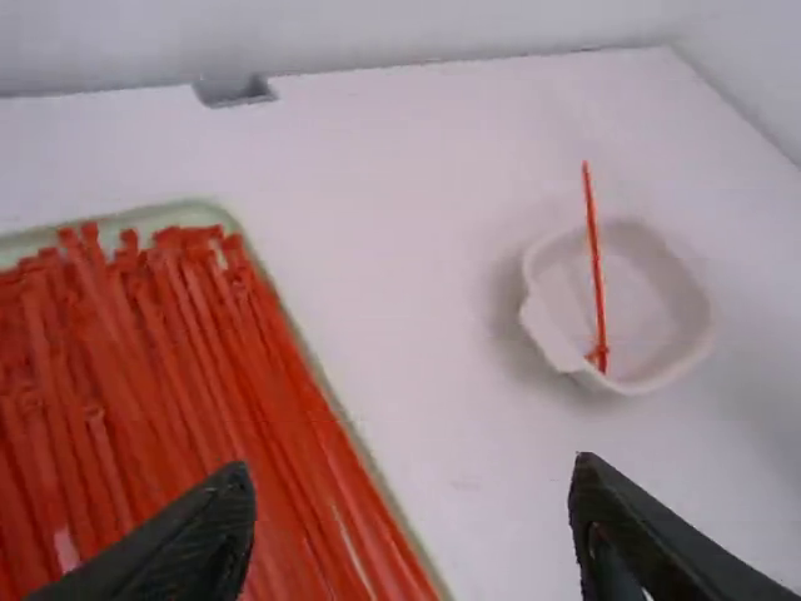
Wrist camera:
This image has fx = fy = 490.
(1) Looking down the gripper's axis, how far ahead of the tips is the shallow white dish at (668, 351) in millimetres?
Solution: Close to 293 mm.
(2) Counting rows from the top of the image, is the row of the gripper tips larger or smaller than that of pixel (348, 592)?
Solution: The row number is smaller for the gripper tips.
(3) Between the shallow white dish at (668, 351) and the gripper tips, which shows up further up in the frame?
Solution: The shallow white dish at (668, 351) is further up in the frame.
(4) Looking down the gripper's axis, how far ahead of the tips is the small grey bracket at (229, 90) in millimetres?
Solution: Close to 391 mm.
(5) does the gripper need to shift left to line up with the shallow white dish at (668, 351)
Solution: No.
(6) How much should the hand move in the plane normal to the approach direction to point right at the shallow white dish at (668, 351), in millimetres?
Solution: Go 224 mm right and 150 mm down.
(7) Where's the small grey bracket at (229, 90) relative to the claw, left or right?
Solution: From what I can see, left.
